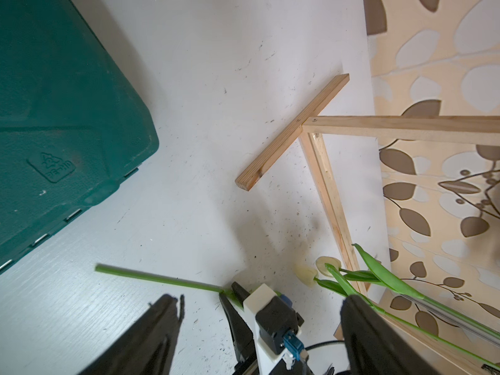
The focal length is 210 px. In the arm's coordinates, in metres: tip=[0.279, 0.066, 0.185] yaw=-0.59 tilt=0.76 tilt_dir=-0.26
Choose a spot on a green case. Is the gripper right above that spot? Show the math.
Green case: pixel (59, 132)
Spot straight below the gripper: (151, 206)
Offset right in the image ~ -0.058 m
Offset up in the image ~ 0.072 m
Image right, in the arm's axes = (cos(yaw), sin(yaw)) = (cos(-0.59), sin(-0.59)) = (0.831, -0.556)
Image up, in the arm's axes = (-sin(yaw), cos(yaw)) = (0.556, 0.831)
Move = offset right * image right + offset up * image up = -0.058 * (0.831, -0.556) + 0.072 * (0.556, 0.831) = (-0.008, 0.092) m
Goal = tip + move = (0.279, 0.066) + (-0.008, 0.092) = (0.271, 0.158) m
Distance to move = sqrt((-0.008)**2 + 0.092**2) = 0.092 m
Lined up (within 0.02 m)? 0.092 >= 0.02, so no
